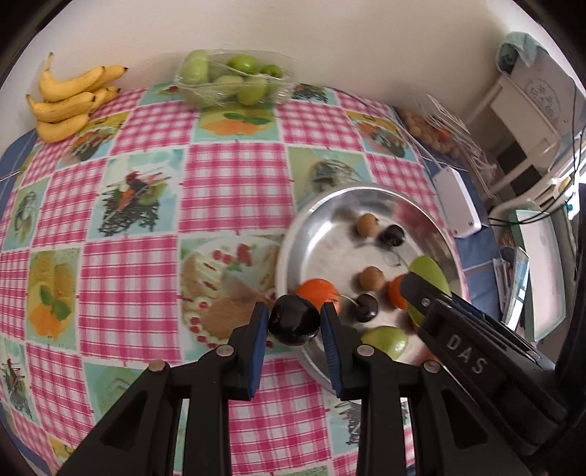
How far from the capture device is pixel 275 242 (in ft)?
0.73

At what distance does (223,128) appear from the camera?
0.859ft

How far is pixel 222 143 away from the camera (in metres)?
0.25

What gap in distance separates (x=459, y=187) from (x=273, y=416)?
1.297ft

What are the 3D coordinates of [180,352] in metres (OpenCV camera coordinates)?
(-0.099, 0.089, 0.167)

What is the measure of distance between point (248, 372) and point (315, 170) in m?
0.25

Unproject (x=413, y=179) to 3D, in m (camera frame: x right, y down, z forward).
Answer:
(0.198, -0.118, 0.314)

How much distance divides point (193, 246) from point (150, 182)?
10.3 centimetres

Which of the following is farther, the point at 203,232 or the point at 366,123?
the point at 366,123

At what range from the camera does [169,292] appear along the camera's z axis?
7.22 inches

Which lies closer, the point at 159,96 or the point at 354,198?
the point at 354,198

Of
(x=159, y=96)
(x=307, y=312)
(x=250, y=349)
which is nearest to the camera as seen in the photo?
(x=250, y=349)

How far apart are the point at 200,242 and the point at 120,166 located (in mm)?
164

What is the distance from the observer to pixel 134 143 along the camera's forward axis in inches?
8.88

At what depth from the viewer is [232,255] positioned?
209mm

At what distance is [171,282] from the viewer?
187mm

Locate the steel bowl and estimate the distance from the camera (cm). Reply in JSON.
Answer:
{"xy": [289, 249], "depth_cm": 18.9}

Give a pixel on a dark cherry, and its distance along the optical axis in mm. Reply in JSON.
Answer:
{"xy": [293, 320], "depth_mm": 115}

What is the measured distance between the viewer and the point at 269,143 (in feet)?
0.88
